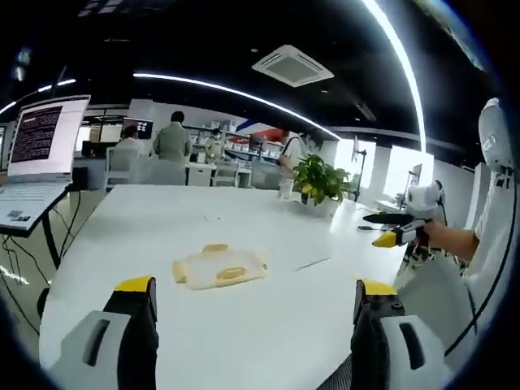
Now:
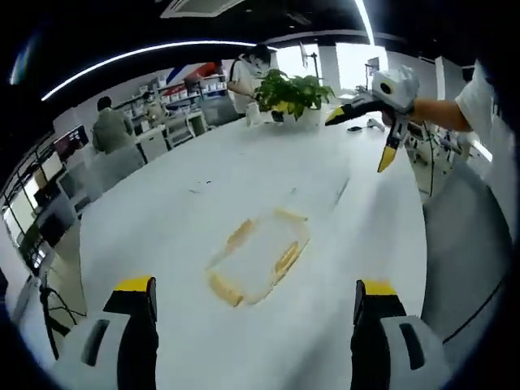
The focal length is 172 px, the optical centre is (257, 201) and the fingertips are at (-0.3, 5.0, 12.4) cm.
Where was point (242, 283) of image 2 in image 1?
[192, 274]
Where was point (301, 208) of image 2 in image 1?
[269, 260]
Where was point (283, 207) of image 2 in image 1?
[256, 252]
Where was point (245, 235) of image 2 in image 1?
[217, 253]
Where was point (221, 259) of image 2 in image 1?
[192, 257]
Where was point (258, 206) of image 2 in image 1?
[240, 244]
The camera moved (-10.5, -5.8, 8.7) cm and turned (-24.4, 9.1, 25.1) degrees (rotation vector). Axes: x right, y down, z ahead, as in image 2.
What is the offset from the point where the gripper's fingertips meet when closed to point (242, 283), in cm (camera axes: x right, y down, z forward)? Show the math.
Same point in image 1: (192, 274)
Lens distortion: too large to triangulate
Depth ≈ 24.0 cm
Right of the camera ≈ -2.2 cm
Down from the camera ≈ 12.5 cm
From the fingertips = (right, down, depth) − fingertips = (-2.2, 12.5, 24.0) − (-0.3, 5.0, 12.4) = (-1.9, 7.5, 11.6) cm
If I closed now, would that point be between the fingertips? no
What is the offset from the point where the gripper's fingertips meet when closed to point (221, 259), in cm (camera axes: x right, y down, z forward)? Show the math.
Same point in image 1: (192, 257)
Lens distortion: too large to triangulate
Depth ≈ 28.1 cm
Right of the camera ≈ -6.2 cm
Down from the camera ≈ 10.1 cm
From the fingertips = (right, down, depth) − fingertips = (-6.2, 10.1, 28.1) − (-0.3, 5.0, 12.4) = (-5.9, 5.1, 15.7) cm
If I closed now, would that point be between the fingertips? no
